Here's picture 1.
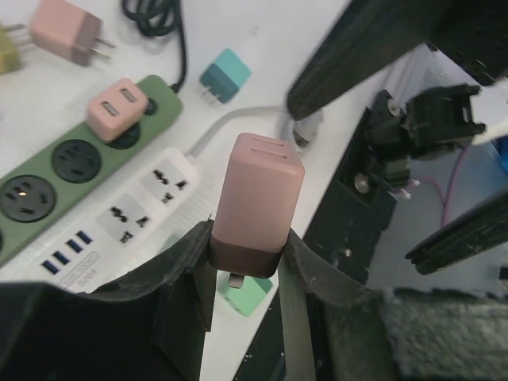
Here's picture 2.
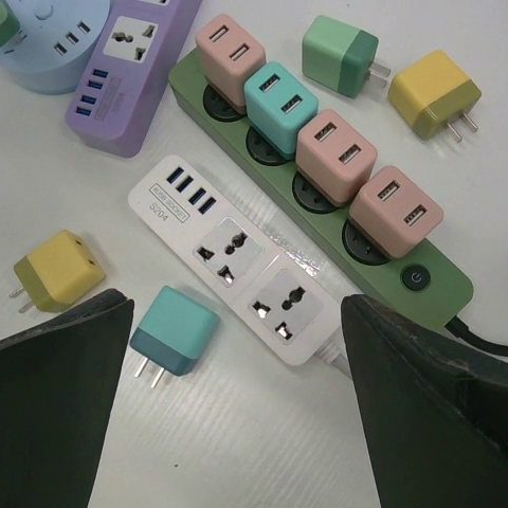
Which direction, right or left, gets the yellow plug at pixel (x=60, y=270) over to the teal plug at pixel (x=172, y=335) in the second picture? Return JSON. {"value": "right"}
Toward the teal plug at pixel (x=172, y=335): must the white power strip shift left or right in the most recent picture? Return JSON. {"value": "left"}
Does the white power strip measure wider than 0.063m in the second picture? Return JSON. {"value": false}
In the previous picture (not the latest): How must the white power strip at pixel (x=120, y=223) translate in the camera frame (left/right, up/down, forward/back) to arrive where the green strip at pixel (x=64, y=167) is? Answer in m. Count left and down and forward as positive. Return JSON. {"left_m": 0.038, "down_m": -0.047, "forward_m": -0.017}
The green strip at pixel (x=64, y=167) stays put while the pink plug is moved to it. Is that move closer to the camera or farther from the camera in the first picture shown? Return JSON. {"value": "farther"}
